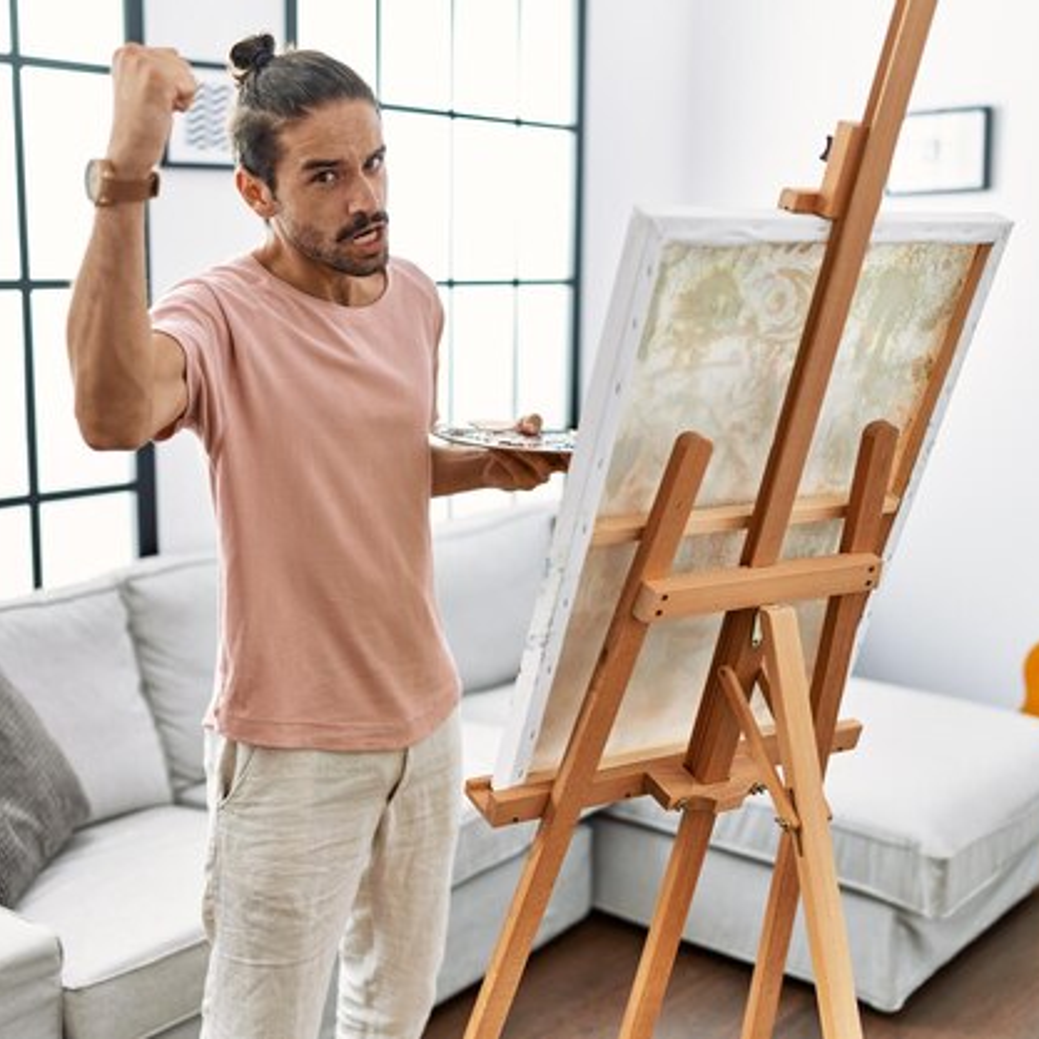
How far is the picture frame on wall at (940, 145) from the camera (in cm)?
407.4
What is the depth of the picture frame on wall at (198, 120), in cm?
317.2
